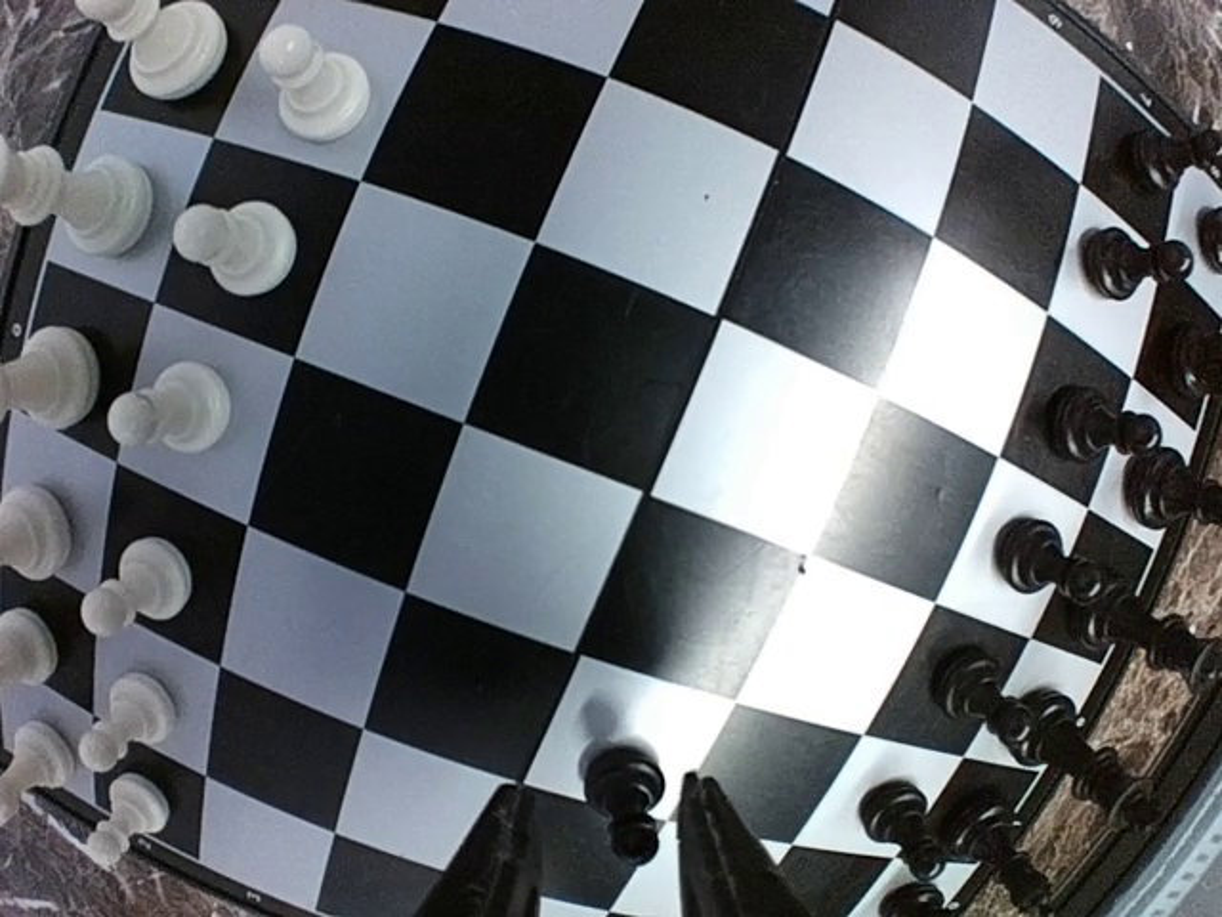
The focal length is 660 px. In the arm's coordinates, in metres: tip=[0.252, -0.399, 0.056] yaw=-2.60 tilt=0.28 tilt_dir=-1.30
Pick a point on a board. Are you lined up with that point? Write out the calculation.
Board: pixel (573, 363)
Going straight down, the gripper lands at: (598, 728)
Offset right in the picture ~ -0.004 m
Offset up in the picture ~ 0.068 m
Picture right, in the arm's axes = (cos(yaw), sin(yaw)) = (cos(-2.60), sin(-2.60)) = (-0.857, -0.516)
Picture up, in the arm's axes = (-sin(yaw), cos(yaw)) = (0.516, -0.857)
Move = offset right * picture right + offset up * picture up = -0.004 * (-0.857, -0.516) + 0.068 * (0.516, -0.857) = (0.039, -0.056) m
Goal = tip + move = (0.252, -0.399) + (0.039, -0.056) = (0.291, -0.455) m
Length of the move = sqrt(0.039**2 + (-0.056)**2) = 0.068 m
Lined up (within 0.02 m)? 0.068 >= 0.02, so no
